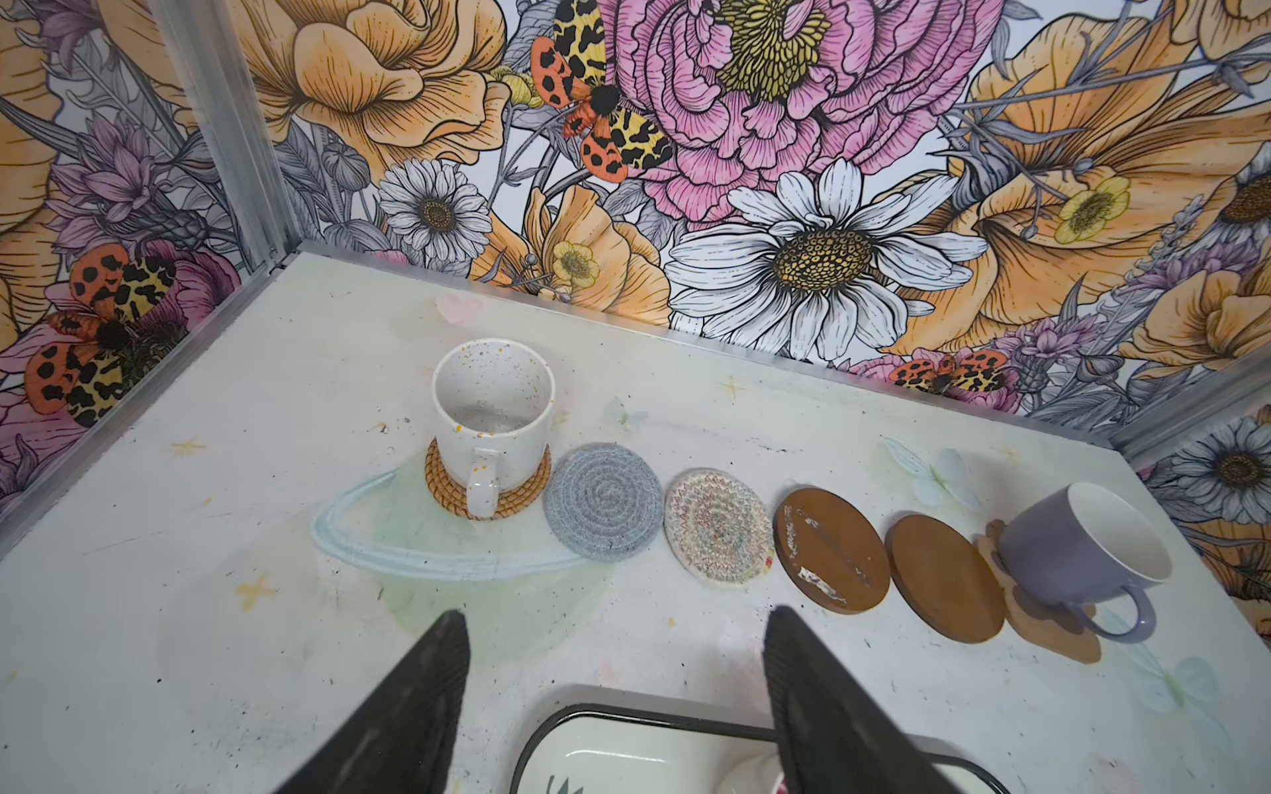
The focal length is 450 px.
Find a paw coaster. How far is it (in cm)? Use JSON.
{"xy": [1053, 629], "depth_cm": 41.7}
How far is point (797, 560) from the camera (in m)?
0.396
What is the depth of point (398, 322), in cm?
48.4
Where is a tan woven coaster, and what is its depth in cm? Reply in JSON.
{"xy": [444, 491], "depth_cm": 37.2}
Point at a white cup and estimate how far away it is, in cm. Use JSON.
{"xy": [492, 405], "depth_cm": 40.9}
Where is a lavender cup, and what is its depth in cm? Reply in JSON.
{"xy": [1080, 543], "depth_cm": 38.7}
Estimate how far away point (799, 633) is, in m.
0.082
